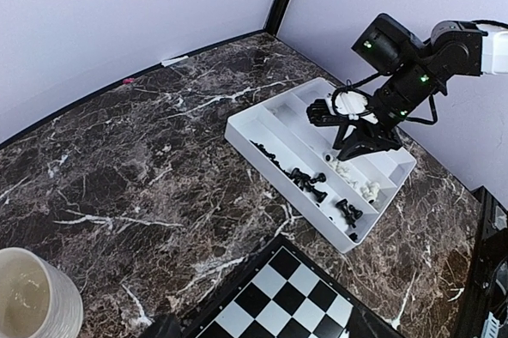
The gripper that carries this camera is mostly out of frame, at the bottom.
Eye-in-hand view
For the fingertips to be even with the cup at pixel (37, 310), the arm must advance four inches.
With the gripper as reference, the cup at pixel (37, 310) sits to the left.
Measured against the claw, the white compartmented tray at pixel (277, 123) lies right.
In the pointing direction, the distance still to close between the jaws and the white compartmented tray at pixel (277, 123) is sixteen inches.
